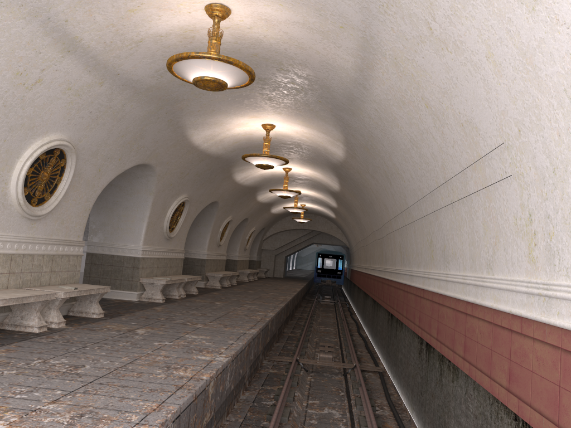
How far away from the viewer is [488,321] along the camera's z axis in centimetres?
416

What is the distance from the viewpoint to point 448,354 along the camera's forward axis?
5.41 meters

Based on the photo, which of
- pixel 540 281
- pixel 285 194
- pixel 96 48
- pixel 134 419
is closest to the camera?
pixel 540 281

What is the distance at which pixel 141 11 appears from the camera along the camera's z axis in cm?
561

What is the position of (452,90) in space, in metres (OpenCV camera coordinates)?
(1.39, -1.03, 4.12)

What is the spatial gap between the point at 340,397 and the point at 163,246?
610 cm

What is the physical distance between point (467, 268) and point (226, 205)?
42.2ft

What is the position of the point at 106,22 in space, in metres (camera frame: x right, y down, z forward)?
(-2.02, -2.17, 5.58)

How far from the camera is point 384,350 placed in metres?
11.7

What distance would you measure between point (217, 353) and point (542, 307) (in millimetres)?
4017

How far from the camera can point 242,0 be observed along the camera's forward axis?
17.8ft

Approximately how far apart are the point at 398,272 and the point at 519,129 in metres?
6.38

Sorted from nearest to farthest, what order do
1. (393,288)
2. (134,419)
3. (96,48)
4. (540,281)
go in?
(540,281), (134,419), (96,48), (393,288)

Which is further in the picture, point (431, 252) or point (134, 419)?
point (431, 252)

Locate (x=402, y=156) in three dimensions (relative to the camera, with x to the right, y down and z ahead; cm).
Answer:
(161, -80, 681)

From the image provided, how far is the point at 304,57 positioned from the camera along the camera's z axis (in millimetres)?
6459

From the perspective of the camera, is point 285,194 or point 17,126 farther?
point 285,194

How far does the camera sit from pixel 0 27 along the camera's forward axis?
15.9 feet

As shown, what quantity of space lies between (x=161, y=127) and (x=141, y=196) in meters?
2.56

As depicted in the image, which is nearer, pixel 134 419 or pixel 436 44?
pixel 134 419

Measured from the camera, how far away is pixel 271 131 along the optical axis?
1098cm

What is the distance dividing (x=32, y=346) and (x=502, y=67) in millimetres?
5433

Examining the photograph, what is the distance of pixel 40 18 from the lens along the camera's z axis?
5.04 meters
